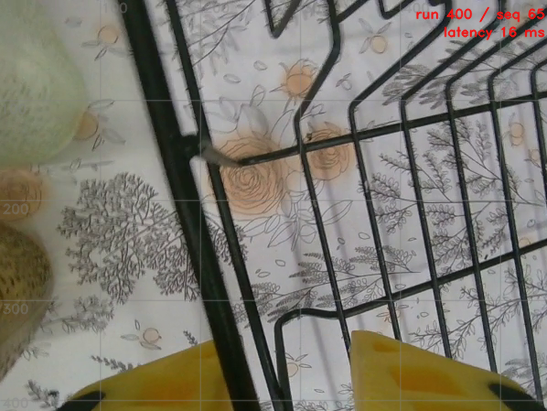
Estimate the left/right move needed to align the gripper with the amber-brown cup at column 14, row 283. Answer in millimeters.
Left by 95 mm.

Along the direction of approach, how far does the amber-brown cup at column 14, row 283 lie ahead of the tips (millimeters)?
28 mm.

